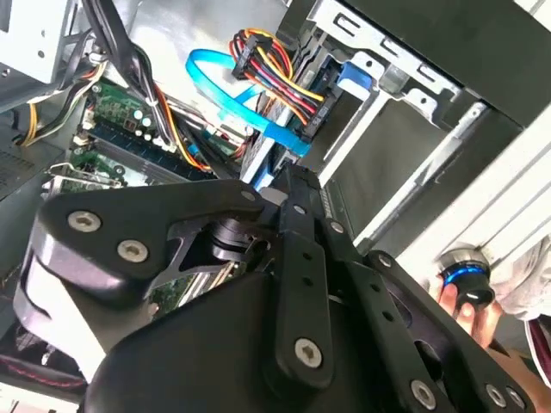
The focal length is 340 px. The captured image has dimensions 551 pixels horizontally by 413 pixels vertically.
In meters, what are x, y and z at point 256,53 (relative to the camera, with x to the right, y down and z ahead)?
(-0.009, -0.077, 0.173)

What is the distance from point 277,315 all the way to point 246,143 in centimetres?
22.4

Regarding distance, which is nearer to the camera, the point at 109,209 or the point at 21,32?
the point at 109,209

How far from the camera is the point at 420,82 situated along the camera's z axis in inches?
6.37

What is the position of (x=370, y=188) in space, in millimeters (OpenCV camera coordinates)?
(78, -14, 276)

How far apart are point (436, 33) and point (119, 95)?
0.28m

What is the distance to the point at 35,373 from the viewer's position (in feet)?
1.00

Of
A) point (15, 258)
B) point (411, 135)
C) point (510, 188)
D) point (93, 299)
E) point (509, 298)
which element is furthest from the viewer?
point (509, 298)

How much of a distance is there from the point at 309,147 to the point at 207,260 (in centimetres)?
11.1

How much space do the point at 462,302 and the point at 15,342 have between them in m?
0.48

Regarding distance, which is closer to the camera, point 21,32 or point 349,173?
point 21,32

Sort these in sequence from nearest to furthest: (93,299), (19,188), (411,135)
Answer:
(93,299) → (411,135) → (19,188)

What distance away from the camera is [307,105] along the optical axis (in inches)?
7.05

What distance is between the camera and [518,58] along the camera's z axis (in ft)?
0.50

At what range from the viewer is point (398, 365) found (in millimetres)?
70

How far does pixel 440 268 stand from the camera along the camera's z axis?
1.432 feet

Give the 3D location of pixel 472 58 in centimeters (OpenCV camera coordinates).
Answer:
(8.9, -6.6, 15.1)

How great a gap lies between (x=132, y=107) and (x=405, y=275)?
297 millimetres

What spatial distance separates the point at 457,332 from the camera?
9.7 cm

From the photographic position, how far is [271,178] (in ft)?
0.67

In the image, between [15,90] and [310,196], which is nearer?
[310,196]

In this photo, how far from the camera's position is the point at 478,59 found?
0.15m

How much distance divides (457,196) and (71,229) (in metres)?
0.19
